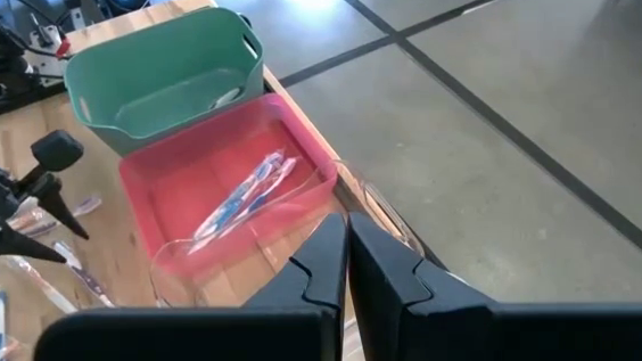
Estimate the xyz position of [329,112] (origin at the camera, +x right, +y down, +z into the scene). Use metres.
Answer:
(0.040, -0.328, 1.774)

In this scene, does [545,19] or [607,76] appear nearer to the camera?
[607,76]

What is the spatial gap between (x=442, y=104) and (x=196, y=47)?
1406 millimetres

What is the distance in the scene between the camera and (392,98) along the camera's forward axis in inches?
71.29

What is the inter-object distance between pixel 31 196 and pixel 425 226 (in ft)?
4.17

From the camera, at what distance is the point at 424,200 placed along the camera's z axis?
1.50 metres

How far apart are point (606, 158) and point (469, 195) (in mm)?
644

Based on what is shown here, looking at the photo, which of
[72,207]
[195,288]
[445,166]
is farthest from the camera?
[445,166]

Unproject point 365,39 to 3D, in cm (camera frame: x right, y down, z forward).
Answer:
(25.3, -79.7, 207.2)

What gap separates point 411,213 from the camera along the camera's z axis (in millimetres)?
1467

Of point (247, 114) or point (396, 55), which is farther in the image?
point (396, 55)

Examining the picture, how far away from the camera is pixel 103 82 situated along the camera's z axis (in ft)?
1.91

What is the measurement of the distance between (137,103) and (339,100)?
49.84 inches

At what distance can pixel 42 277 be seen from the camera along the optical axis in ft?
1.58

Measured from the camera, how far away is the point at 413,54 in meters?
1.99

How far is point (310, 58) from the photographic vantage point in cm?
199.3

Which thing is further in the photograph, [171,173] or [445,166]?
[445,166]

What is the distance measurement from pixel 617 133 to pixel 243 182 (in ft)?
6.04

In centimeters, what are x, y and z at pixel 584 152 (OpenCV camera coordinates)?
(114.7, -12.4, 160.7)

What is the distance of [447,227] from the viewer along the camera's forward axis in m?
1.43

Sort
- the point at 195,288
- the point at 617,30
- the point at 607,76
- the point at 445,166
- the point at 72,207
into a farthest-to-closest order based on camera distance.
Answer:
the point at 617,30 > the point at 607,76 > the point at 445,166 > the point at 72,207 > the point at 195,288

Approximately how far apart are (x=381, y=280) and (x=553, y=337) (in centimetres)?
3.9

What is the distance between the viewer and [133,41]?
1.890 ft
